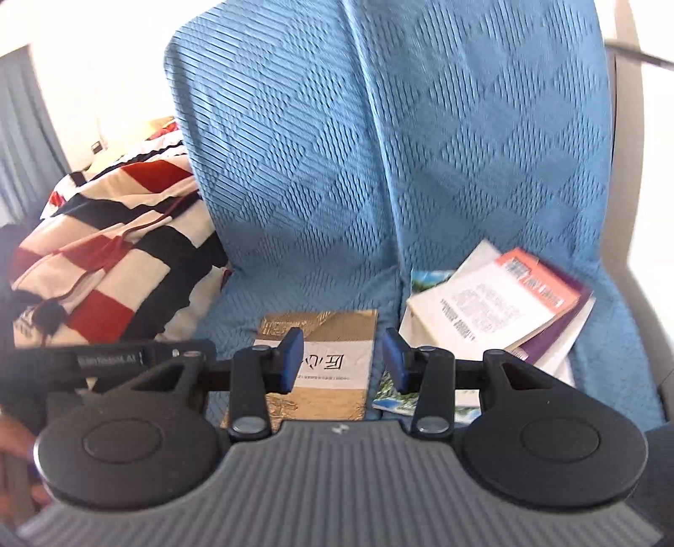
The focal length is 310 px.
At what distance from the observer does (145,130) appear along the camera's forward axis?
1456 millimetres

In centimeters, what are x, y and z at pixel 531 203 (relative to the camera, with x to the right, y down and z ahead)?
(28.0, -9.0, 39.0)

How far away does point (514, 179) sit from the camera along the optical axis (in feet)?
1.24

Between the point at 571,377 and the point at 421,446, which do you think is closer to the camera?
the point at 421,446

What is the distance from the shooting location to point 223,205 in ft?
1.83

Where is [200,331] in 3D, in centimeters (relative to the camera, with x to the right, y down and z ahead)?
(-26.5, 12.6, 53.4)

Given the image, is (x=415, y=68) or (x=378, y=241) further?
(x=378, y=241)

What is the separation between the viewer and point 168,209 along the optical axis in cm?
57.3

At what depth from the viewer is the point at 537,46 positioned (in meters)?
0.27

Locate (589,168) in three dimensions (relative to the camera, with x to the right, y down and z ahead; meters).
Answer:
(0.355, -0.138, 0.326)

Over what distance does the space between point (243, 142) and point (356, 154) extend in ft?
0.65

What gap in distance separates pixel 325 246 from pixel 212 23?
451 mm

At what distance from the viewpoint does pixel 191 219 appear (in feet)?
1.97

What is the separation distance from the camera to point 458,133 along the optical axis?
369mm

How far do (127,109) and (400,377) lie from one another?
2.38m

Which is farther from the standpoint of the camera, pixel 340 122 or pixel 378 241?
pixel 378 241

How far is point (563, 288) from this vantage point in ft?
1.12

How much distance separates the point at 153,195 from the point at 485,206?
676 mm

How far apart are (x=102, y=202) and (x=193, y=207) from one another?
0.755ft

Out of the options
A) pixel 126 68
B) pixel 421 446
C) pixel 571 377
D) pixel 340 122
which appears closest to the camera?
pixel 421 446

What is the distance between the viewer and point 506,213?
411mm

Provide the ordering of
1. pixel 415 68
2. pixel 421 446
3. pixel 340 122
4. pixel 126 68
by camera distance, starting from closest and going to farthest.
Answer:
1. pixel 421 446
2. pixel 415 68
3. pixel 340 122
4. pixel 126 68

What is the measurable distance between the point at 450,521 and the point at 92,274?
1.950ft
